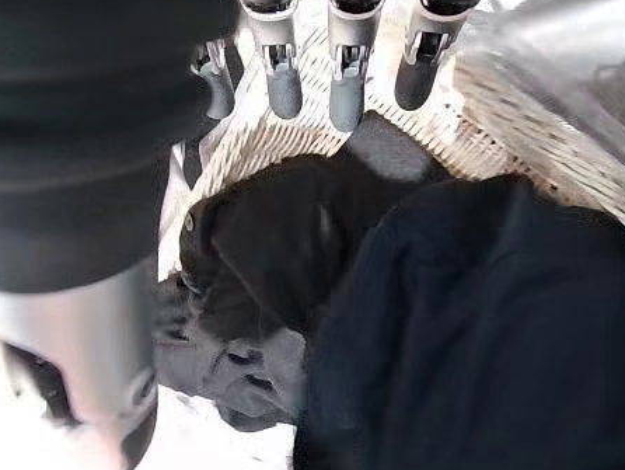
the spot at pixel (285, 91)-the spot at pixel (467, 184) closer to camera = spot at pixel (285, 91)
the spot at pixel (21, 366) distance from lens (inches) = 3.0
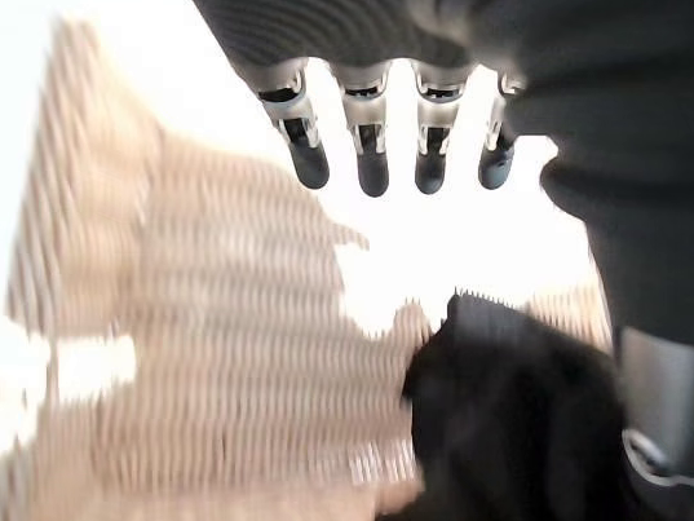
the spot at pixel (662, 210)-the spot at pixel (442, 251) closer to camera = spot at pixel (662, 210)
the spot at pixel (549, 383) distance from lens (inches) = 5.2
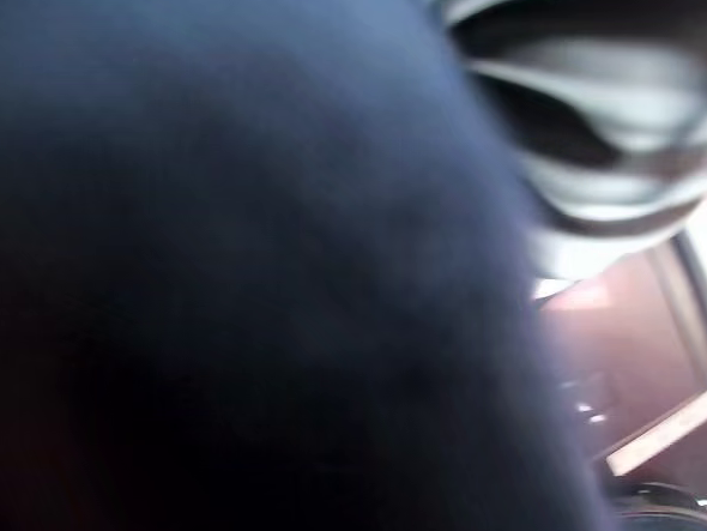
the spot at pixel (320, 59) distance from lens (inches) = 2.7
